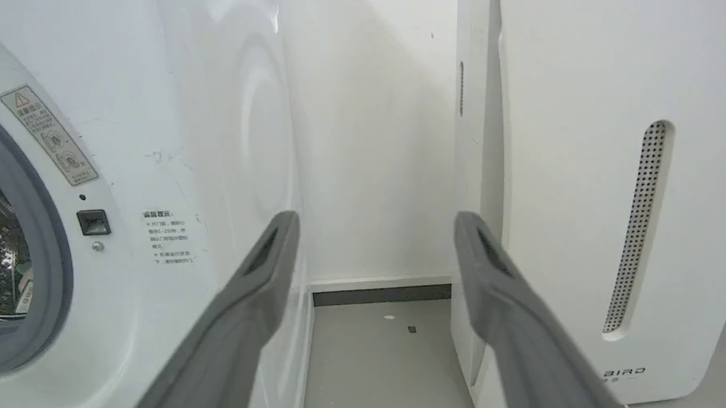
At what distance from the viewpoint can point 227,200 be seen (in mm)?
350

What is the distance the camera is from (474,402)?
0.648 m

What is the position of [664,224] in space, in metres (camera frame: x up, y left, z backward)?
(-0.026, -0.380, -0.484)

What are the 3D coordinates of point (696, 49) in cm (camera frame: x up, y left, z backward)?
(16.5, -35.7, -40.3)

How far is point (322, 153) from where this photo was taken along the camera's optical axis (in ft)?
2.699

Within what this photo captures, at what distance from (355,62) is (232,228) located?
0.500 metres

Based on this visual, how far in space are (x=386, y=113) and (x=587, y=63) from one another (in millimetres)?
424

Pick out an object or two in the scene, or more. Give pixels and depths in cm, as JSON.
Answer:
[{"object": "washing machine", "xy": [179, 77], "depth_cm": 27.3}]

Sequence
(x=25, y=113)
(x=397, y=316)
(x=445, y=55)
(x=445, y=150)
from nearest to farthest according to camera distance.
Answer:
(x=25, y=113) < (x=445, y=55) < (x=445, y=150) < (x=397, y=316)

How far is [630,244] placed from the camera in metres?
0.498

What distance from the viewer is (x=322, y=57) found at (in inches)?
29.48

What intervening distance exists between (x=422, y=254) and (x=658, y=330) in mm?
464

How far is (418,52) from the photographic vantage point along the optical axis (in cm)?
74.5

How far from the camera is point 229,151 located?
0.372 metres

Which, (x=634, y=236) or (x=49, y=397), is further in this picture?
(x=634, y=236)

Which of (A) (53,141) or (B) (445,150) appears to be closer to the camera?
(A) (53,141)

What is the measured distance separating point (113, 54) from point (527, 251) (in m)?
0.472

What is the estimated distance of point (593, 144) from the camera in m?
0.445
